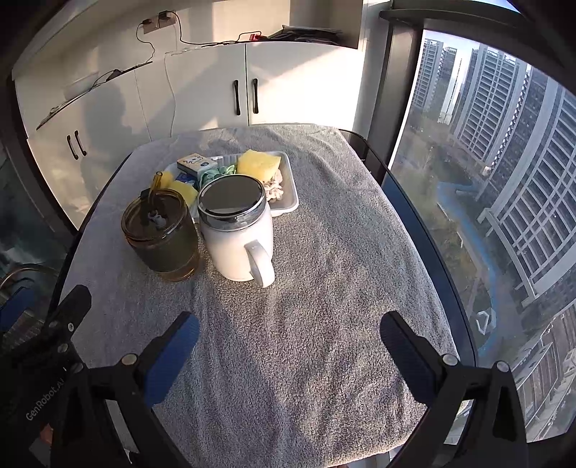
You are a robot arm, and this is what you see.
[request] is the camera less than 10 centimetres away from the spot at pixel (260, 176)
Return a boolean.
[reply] false
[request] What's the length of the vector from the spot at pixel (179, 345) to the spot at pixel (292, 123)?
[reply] The distance is about 78.6 centimetres.
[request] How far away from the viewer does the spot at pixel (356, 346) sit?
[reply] Estimated at 24.4 centimetres.
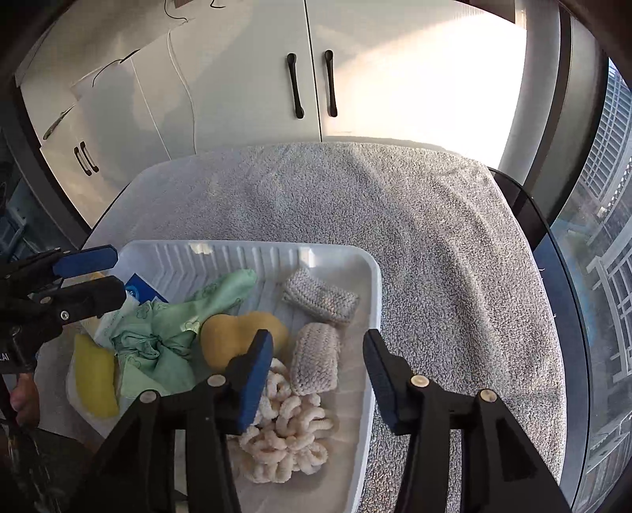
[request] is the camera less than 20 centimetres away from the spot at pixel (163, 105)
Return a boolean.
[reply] false
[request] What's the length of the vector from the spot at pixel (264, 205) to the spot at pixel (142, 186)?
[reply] The distance is about 30.9 centimetres.
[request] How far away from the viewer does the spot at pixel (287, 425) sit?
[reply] Estimated at 10.9 centimetres.
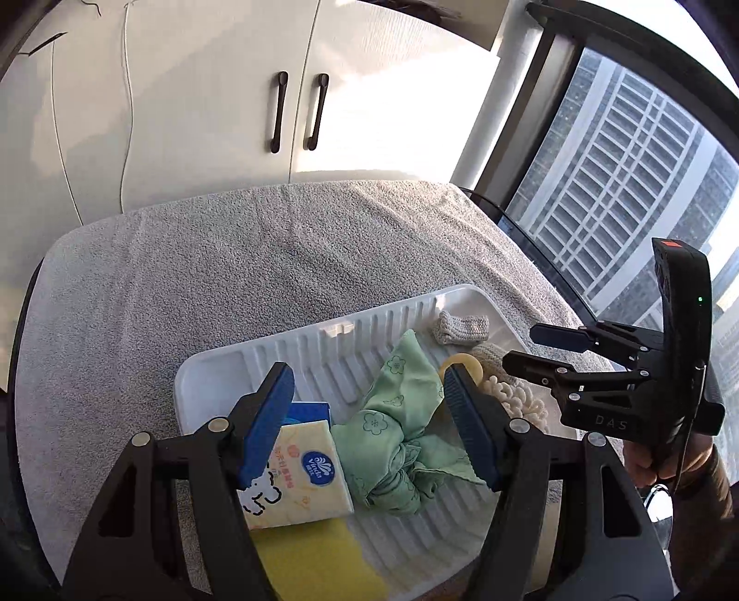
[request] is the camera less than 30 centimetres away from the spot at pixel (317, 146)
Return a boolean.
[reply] false
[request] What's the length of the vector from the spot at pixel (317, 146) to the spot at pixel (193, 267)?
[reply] The distance is about 29.2 centimetres.
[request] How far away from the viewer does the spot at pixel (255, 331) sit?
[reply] Estimated at 21.5 centimetres.
